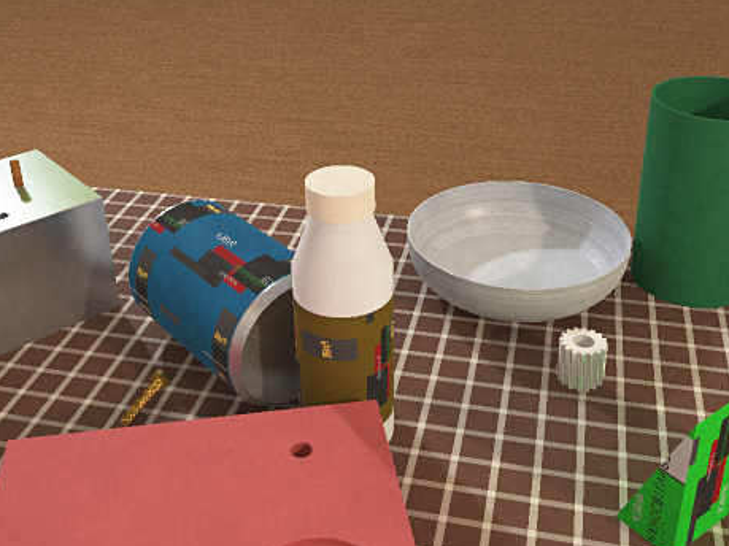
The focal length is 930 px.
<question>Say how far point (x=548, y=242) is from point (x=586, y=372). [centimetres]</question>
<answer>13.9 cm.</answer>
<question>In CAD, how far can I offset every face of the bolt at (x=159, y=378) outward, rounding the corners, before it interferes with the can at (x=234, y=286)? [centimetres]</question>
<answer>1.6 cm.</answer>
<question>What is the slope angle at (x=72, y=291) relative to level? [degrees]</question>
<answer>90 deg.</answer>
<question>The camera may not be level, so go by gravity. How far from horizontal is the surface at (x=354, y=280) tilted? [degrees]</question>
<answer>70 deg.</answer>
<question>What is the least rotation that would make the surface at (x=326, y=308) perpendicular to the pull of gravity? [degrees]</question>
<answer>90 deg.</answer>
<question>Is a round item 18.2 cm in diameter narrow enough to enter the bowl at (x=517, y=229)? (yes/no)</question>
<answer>No.</answer>
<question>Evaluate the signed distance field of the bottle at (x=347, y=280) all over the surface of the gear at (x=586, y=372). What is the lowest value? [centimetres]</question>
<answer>9.2 cm.</answer>
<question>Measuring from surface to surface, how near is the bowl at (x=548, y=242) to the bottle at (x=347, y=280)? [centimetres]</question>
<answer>7.5 cm.</answer>
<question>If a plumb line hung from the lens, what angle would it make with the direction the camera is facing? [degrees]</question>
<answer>58 deg.</answer>
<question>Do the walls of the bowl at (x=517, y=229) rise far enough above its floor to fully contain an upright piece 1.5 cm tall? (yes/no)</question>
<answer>Yes.</answer>
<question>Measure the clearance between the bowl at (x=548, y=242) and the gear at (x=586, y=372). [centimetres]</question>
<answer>1.7 cm.</answer>
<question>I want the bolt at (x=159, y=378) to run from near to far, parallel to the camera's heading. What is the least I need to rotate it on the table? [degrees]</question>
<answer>18 deg.</answer>
